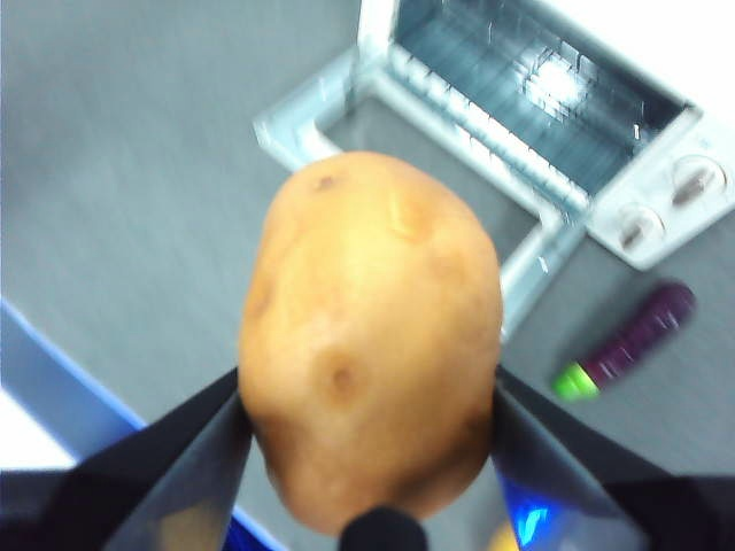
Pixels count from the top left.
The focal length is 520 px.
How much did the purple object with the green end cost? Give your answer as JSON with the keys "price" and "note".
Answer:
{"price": null, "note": "The photo doesn't show what it cost."}
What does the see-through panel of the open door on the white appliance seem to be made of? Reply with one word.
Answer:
Glass
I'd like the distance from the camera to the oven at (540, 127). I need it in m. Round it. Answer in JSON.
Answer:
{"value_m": 0.55}
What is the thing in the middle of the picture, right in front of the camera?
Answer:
It looks like a potato.
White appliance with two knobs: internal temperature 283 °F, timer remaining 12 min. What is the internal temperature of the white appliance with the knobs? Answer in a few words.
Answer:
It's 283 °F.
